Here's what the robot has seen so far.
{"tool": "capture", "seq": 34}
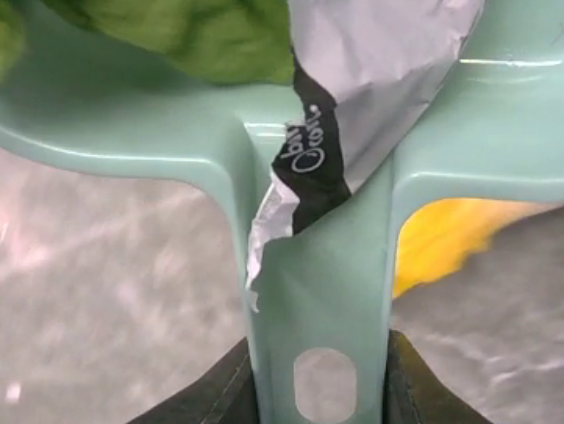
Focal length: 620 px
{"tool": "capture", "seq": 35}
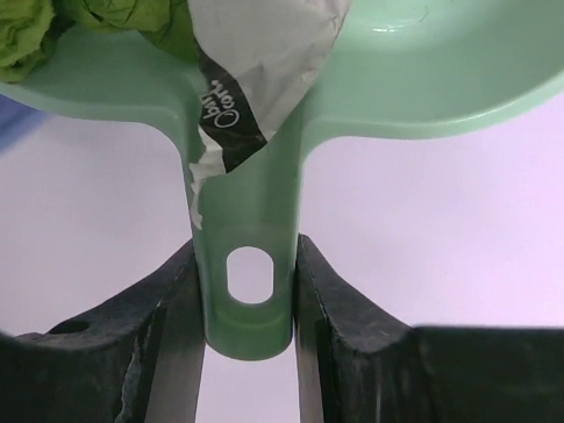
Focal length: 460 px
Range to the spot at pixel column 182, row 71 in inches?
Approx. 3.8 inches
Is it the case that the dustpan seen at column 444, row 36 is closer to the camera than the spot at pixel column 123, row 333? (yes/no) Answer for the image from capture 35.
No
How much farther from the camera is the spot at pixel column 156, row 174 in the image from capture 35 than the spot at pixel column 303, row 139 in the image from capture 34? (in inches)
8.3 inches
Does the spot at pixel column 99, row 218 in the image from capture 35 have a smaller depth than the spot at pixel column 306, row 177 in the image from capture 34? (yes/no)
No
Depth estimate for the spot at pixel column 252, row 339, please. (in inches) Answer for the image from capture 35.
Approx. 5.0 inches
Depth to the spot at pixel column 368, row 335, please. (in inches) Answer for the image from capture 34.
Approx. 4.4 inches
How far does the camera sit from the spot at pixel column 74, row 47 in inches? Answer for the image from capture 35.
Approx. 3.8 inches
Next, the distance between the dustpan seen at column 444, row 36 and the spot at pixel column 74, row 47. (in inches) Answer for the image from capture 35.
Approx. 3.3 inches
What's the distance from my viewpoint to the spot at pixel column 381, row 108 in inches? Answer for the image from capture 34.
Approx. 3.7 inches
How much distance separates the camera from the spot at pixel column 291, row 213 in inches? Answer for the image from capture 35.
Approx. 4.2 inches
